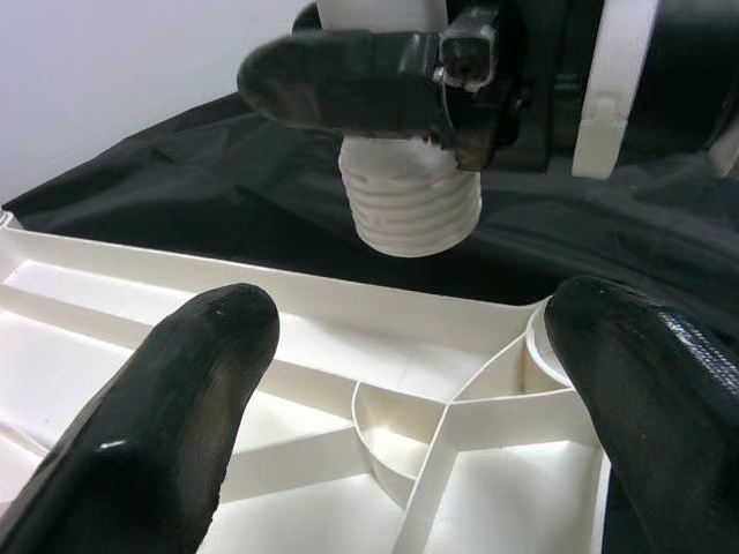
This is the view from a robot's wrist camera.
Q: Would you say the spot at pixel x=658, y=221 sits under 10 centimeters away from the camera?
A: No
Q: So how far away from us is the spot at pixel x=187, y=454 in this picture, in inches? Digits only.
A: 2.4
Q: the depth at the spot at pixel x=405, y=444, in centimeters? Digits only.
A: 18.7
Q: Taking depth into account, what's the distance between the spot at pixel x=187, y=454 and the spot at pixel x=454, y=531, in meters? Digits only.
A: 0.123
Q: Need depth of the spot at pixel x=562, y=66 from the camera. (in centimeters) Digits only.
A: 9.3
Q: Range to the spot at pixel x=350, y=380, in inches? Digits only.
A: 7.6
